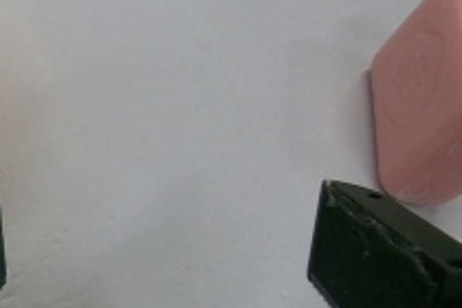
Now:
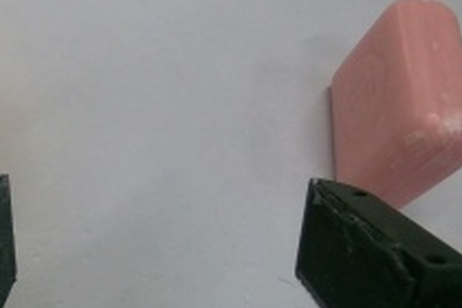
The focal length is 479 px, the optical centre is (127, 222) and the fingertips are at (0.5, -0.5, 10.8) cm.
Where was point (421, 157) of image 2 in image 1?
out of view
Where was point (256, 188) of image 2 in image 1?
[291, 175]
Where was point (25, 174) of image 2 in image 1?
[43, 156]
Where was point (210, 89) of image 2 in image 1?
[241, 70]
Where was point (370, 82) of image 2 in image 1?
[421, 62]
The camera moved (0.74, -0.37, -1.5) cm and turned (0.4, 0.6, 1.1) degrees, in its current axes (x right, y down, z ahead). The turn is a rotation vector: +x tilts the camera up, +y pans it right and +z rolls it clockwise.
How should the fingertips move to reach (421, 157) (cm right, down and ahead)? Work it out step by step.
Match in image 1: out of view, so can't triangulate
Depth by eye ≈ 16.5 cm
Right of the camera = (x − centre x) × depth ÷ focal length = (421 − 127) × 16.5 ÷ 479 = 10.1 cm
Down from the camera = (y − centre y) × depth ÷ focal length = (157 − 222) × 16.5 ÷ 479 = -2.2 cm
Offset = (right, down, depth) − fingertips = (10.1, -2.2, 16.5) − (0.5, -0.5, 10.8) = (9.6, -1.7, 5.7) cm
Is that point where the fingertips would close? no
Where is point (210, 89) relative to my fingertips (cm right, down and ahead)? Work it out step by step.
Match in image 1: (241, 70)
Lens distortion: small
With the camera's turn undone = (241, 70) rotated by (-0.4, -0.6, -1.1) degrees = (233, 72)
Shift in x = 233 − 210 = 23 px
Pixels from centre = 233 − 127 = 106 px
Depth = (focal length × move right − pixels from centre × move ahead) ÷ shift = (479 × 0.74 − 106 × (-1.5)) ÷ 23 = (354.46 − (-159)) ÷ 23 = 513.46 ÷ 23 = 22.3 cm
Right of the camera = (x − centre x) × depth ÷ focal length = (210 − 127) × 22.3 ÷ 479 = 3.9 cm
Down from the camera = (y − centre y) × depth ÷ focal length = (89 − 222) × 22.3 ÷ 479 = -6.2 cm
Offset = (right, down, depth) − fingertips = (3.9, -6.2, 22.3) − (0.5, -0.5, 10.8) = (3.4, -5.7, 11.5) cm
Is that point where the fingertips would close? no
